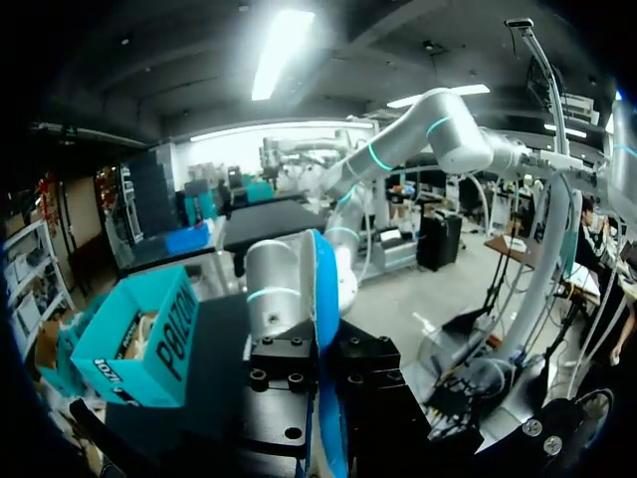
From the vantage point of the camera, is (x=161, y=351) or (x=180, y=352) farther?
(x=180, y=352)

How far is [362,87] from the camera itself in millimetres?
3194

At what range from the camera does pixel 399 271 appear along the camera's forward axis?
2.11 meters

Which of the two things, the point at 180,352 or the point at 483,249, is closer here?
the point at 180,352

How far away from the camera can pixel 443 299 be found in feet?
5.25

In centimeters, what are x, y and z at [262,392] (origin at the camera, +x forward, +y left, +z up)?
(5.8, 2.2, -5.2)

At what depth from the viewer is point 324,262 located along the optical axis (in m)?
0.11

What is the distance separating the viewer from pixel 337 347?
84mm

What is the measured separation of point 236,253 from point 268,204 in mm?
1202

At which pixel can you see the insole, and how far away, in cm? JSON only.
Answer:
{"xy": [324, 298], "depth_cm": 10.2}

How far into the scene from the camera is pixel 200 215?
5.966 ft

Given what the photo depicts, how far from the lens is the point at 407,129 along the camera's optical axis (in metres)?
0.39

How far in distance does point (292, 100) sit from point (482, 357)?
4.46 meters

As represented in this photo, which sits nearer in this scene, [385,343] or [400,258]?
[385,343]

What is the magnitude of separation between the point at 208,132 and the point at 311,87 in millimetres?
2280

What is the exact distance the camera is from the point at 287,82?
282.0cm

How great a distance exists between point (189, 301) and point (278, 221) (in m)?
1.05

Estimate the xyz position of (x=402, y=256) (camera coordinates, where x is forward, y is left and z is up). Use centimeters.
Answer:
(201.4, -78.9, -12.0)
